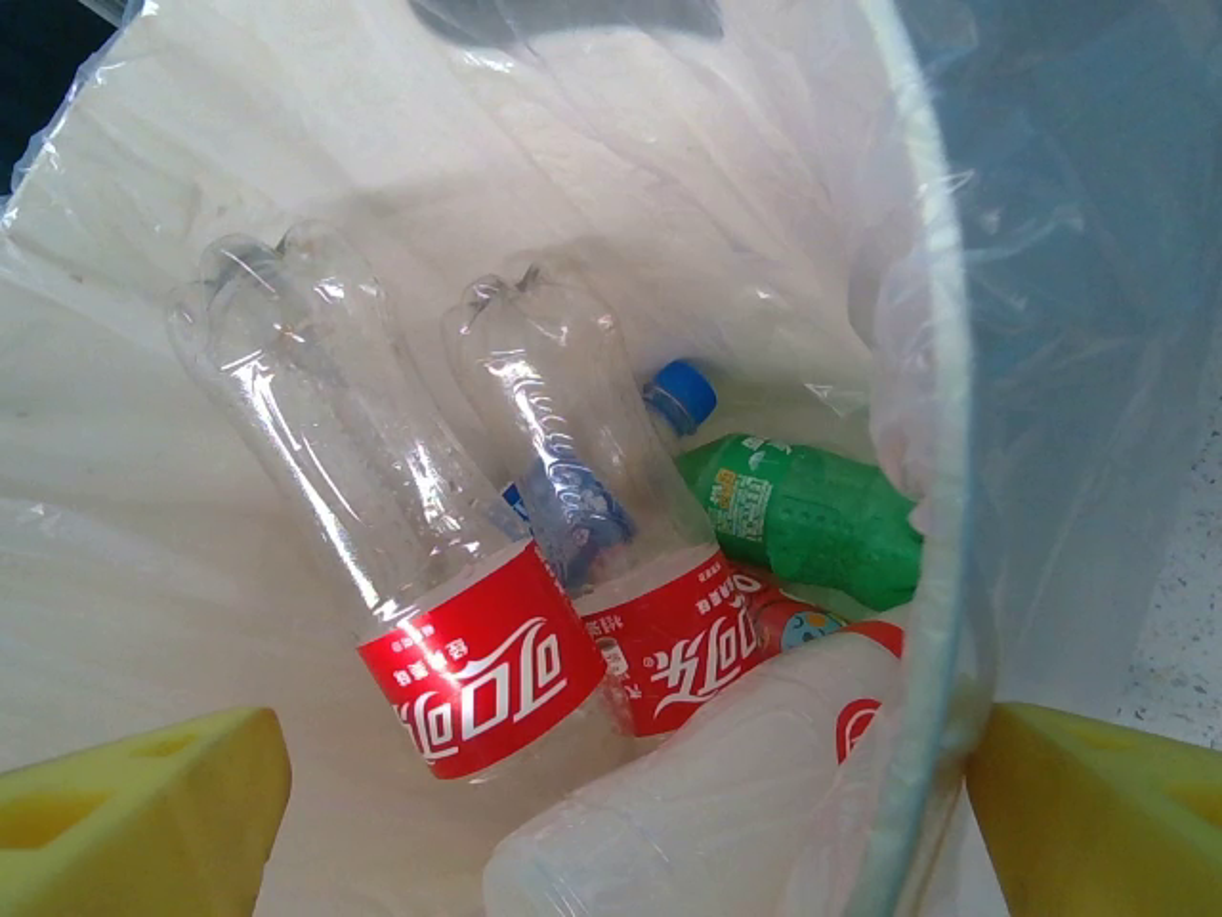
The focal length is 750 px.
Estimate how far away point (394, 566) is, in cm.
21.4
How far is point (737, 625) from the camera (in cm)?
25.1
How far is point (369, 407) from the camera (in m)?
0.223
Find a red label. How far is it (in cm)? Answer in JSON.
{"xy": [485, 669], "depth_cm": 20.3}
